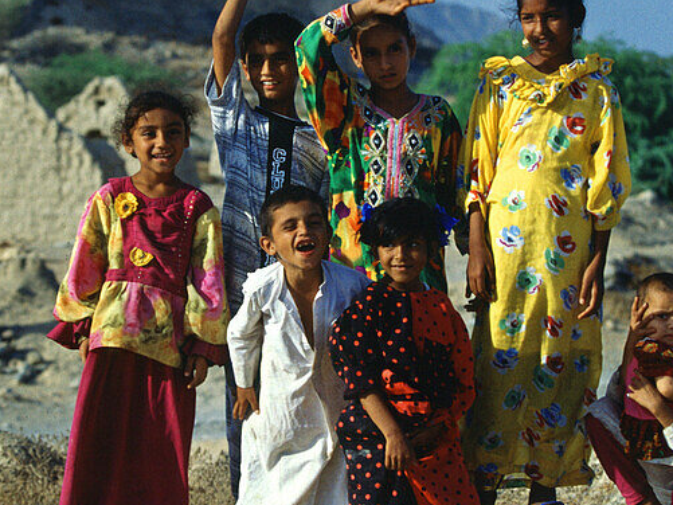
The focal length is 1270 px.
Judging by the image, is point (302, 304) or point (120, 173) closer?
point (302, 304)

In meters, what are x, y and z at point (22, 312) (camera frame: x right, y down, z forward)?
(-2.47, 0.48, 9.82)

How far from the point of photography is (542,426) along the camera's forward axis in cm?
336

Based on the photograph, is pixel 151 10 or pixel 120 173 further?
pixel 151 10

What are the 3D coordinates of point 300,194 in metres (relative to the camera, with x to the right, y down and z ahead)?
(-0.09, -0.15, 3.21)

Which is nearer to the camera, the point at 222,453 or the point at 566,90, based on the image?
the point at 566,90

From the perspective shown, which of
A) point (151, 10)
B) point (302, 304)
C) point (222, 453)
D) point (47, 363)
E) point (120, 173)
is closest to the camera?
point (302, 304)

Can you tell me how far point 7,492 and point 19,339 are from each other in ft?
13.9

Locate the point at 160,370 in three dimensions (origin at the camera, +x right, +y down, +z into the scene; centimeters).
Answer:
(-50, 33, 358)

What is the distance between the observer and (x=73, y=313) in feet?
11.6

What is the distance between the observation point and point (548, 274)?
3.31m

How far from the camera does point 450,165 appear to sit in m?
3.54

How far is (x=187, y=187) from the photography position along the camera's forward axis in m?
3.67

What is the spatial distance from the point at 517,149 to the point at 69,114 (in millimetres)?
11510

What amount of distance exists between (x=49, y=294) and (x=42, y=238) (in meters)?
2.18

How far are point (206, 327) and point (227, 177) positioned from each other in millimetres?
440

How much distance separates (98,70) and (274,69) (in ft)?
92.3

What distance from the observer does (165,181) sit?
3.58m

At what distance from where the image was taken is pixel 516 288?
10.9 feet

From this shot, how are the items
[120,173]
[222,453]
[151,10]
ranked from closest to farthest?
[222,453] → [120,173] → [151,10]

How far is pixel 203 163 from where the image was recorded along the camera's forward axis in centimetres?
1884

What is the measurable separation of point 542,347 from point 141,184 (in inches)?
46.3

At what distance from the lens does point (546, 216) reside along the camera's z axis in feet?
10.9
